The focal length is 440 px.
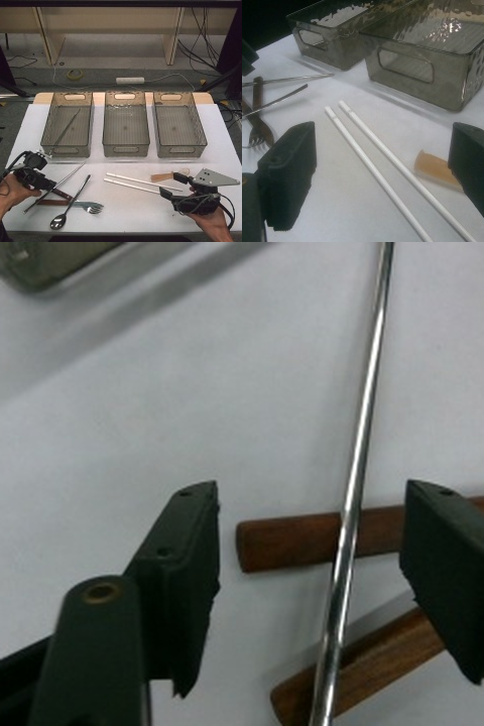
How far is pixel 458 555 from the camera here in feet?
0.248

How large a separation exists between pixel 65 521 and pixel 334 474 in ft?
0.290

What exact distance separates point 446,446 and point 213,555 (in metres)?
0.092

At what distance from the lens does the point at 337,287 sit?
144mm

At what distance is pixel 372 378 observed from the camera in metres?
0.142

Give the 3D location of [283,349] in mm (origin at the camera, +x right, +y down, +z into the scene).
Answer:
(14, -44, 144)

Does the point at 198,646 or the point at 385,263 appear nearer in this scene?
the point at 198,646

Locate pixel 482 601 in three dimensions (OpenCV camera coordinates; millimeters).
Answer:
(39, 19, 68)

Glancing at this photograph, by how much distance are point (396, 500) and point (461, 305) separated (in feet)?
0.230

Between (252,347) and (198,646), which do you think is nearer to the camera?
(198,646)

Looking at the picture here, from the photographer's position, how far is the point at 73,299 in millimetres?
148

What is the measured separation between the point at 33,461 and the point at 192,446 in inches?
2.03

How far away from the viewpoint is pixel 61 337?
148 mm

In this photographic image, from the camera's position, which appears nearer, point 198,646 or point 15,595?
point 198,646

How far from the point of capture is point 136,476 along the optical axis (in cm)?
14.5

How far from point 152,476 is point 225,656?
63 mm

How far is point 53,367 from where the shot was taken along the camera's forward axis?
0.484 ft

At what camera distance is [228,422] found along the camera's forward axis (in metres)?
0.144

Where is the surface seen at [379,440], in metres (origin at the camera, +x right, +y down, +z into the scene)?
(0.046, -0.014, 0.142)

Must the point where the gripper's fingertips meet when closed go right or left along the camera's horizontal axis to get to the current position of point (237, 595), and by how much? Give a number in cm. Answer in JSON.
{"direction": "left", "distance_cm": 2.0}

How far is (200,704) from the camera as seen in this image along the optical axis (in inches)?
5.58

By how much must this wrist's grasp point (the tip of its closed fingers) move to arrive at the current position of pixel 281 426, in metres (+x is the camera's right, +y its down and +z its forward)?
(-0.005, -0.027, 0.031)

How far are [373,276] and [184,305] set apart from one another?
0.211ft

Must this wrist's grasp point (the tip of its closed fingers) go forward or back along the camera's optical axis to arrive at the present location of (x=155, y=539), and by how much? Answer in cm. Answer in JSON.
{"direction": "back", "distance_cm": 3.3}

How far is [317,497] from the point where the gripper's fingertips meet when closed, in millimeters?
31
